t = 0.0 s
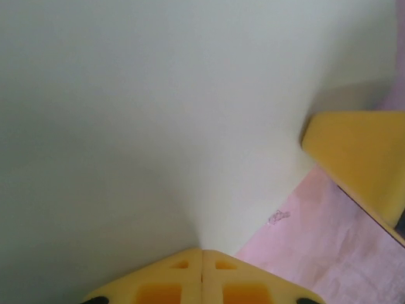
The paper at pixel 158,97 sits 7.1 centimeters from the camera.
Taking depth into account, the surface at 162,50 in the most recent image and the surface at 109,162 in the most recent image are 2.8 centimeters apart.
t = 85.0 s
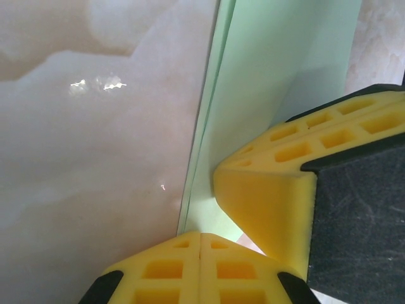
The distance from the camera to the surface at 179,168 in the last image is 8.2 centimeters.
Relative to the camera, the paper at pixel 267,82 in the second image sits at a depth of 9.9 centimeters.
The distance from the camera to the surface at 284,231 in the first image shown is 12.3 centimeters.
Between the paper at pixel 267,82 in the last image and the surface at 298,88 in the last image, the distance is 2.3 centimeters.
